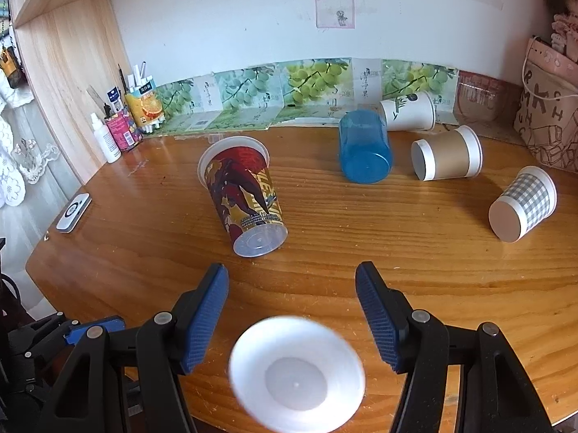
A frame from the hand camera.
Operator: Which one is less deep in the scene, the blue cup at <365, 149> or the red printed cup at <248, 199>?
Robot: the red printed cup
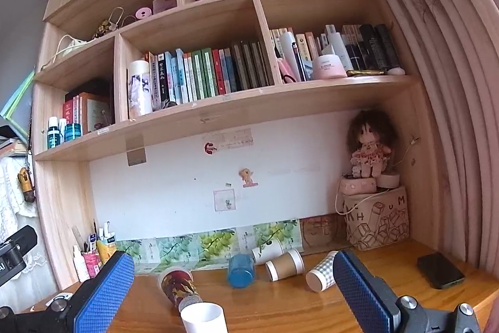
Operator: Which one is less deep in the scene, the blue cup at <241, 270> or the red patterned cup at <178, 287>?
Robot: the red patterned cup
